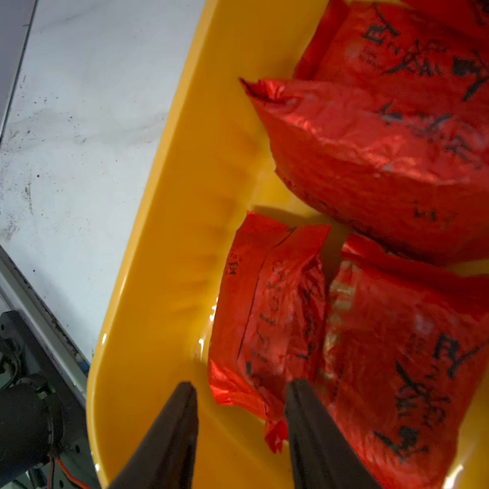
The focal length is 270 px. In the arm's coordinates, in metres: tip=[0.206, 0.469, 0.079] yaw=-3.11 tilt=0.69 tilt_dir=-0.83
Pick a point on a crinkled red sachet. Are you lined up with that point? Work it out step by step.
Crinkled red sachet: pixel (267, 333)
Spot straight below the gripper: (263, 373)
Error right in the picture ≈ 0.000 m
Error up in the picture ≈ 0.015 m
Picture right, in the arm's axes = (cos(yaw), sin(yaw)) = (cos(-3.11), sin(-3.11)) = (-1.000, -0.032)
Picture up, in the arm's axes = (-sin(yaw), cos(yaw)) = (0.032, -1.000)
Move = error right · picture right + error up · picture up = 0.000 · (-1.000, -0.032) + 0.015 · (0.032, -1.000) = (0.000, -0.015) m
Goal = tip + move = (0.206, 0.469) + (0.000, -0.015) = (0.206, 0.454) m
Distance to move = √(0.000² + (-0.015)²) = 0.015 m
Lined up (within 0.02 m)? 0.015 < 0.02, so yes
